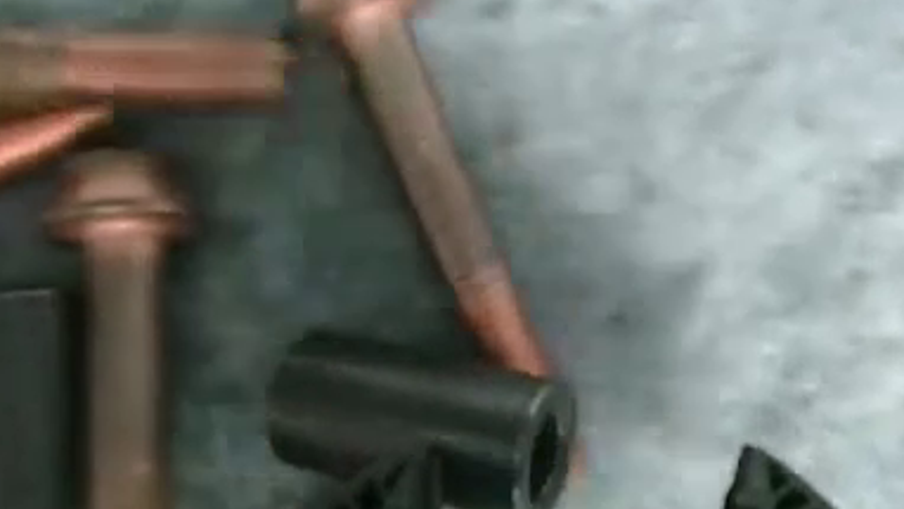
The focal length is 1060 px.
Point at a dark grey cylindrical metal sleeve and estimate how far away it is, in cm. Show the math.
Position in the image: (353, 401)
Opposite edges: (269, 395), (568, 459)
Apparent size = √((568 - 269)² + (459 - 395)²) = 306 px
Real size ≈ 3.8 cm
Distance from the camera = focal length · real size / apparent size = 1060 · 3.8 / 306 = 13.2 cm
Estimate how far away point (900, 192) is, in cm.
14.3
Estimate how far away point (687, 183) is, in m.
0.142
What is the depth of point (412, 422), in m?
0.127
